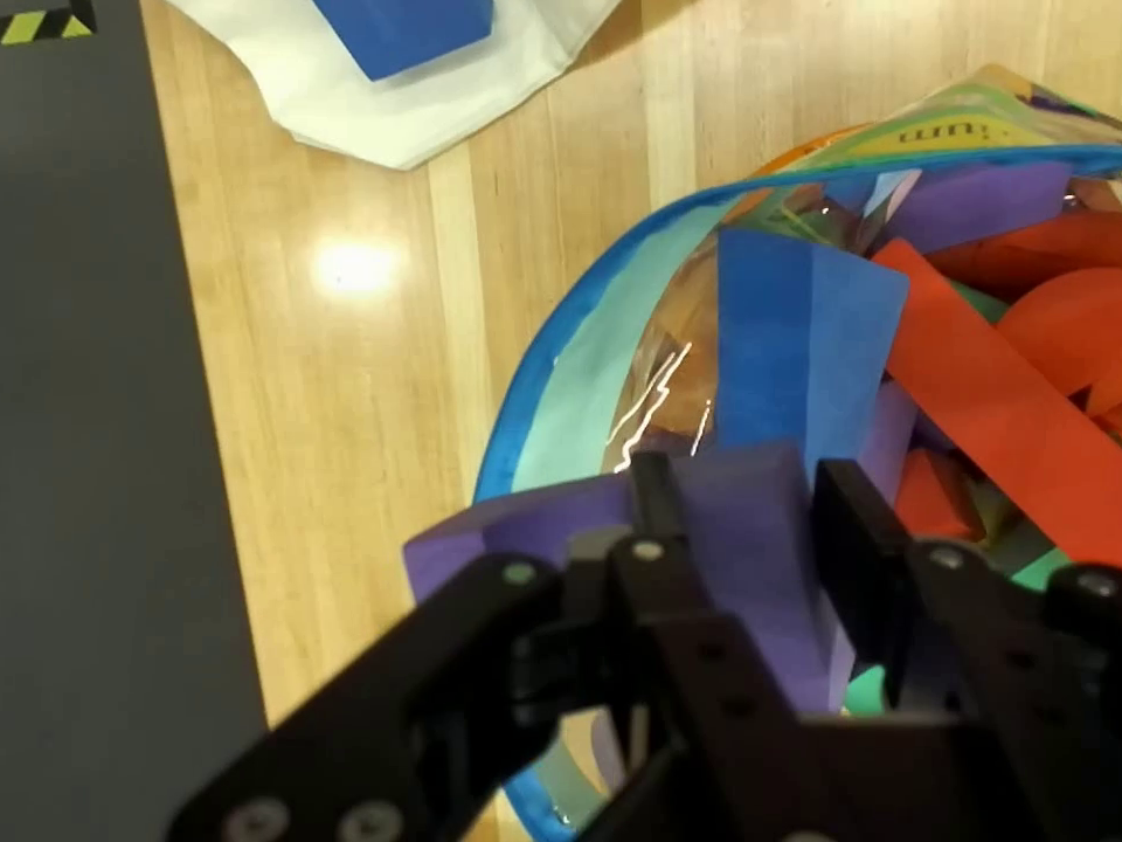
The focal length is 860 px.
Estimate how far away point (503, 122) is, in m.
0.495
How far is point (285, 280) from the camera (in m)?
0.552
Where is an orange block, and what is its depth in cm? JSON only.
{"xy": [1086, 492], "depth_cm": 29.1}
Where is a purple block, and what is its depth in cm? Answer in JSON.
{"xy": [971, 202], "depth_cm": 35.4}
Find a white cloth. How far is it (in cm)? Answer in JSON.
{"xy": [389, 121], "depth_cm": 49.9}
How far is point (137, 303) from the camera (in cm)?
177.6
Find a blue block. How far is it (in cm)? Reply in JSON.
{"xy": [400, 33], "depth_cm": 45.1}
